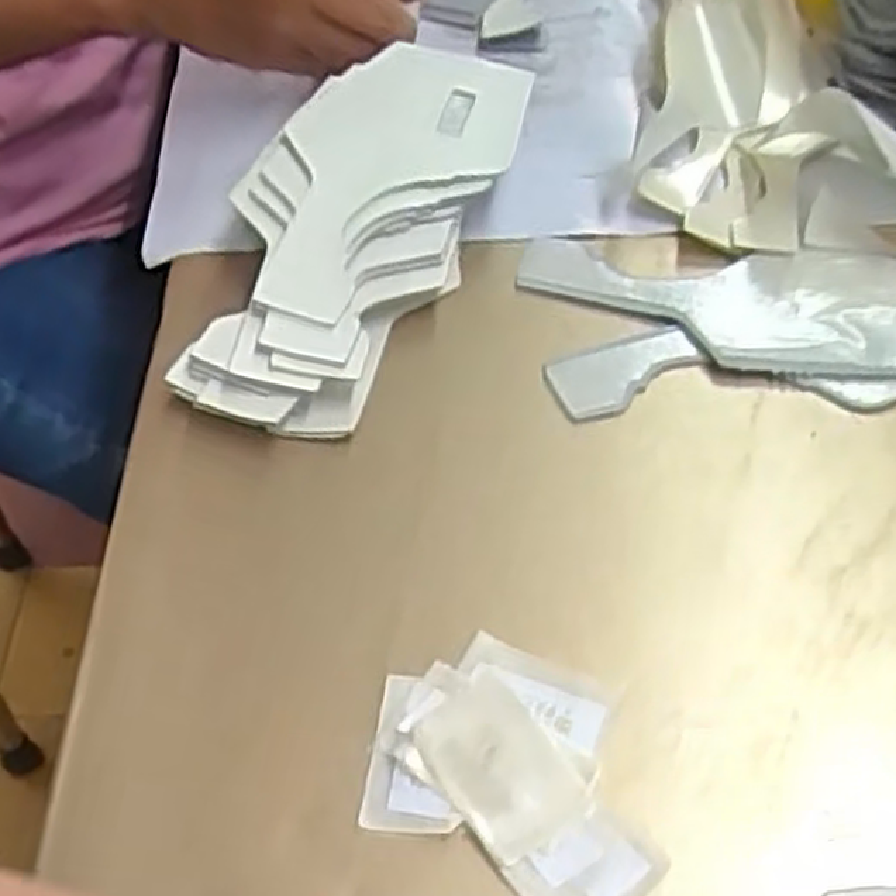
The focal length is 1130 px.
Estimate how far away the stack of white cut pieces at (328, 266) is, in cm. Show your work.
Opposite edges: (428, 47), (261, 429)
Real size ≈ 17.6 cm
Apparent size = √((428 − 261)² + (429 − 47)²) = 417 px
Distance from the camera = focal length × real size ÷ apparent size = 1130 × 17.6 ÷ 417 = 47.7 cm
